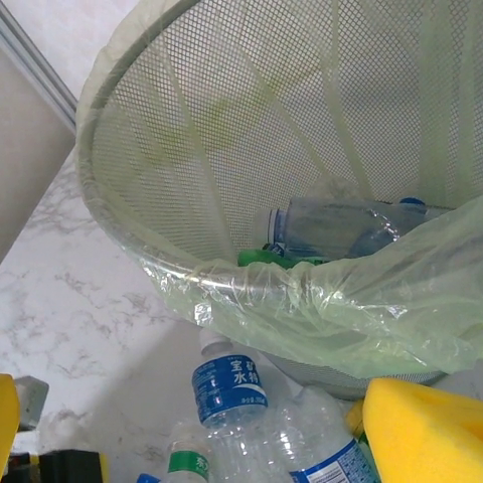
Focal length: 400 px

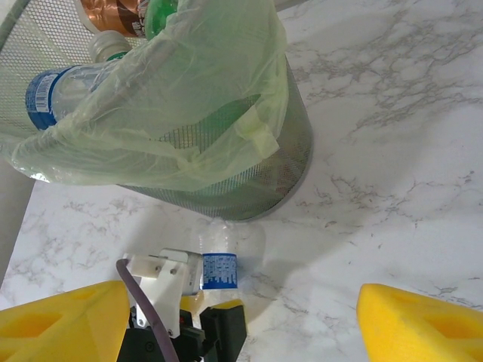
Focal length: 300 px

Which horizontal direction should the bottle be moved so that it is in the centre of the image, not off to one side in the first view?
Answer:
left
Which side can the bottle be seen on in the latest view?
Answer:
left
